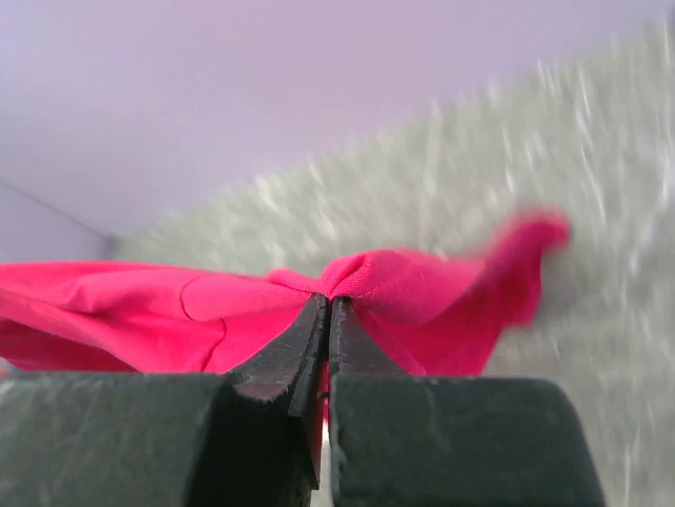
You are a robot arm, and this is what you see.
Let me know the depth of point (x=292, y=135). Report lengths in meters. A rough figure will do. 0.73 m.
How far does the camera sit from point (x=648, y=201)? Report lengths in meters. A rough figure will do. 0.48 m.
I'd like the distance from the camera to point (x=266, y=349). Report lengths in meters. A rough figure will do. 0.09 m.
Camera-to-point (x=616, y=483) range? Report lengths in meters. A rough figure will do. 0.39 m.
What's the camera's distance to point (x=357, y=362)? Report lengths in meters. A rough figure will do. 0.08 m.
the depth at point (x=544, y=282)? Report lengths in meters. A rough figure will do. 0.49 m.
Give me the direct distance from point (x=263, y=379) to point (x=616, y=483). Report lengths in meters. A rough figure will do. 0.46 m.
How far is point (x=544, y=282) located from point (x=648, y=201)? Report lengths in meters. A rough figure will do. 0.15 m.
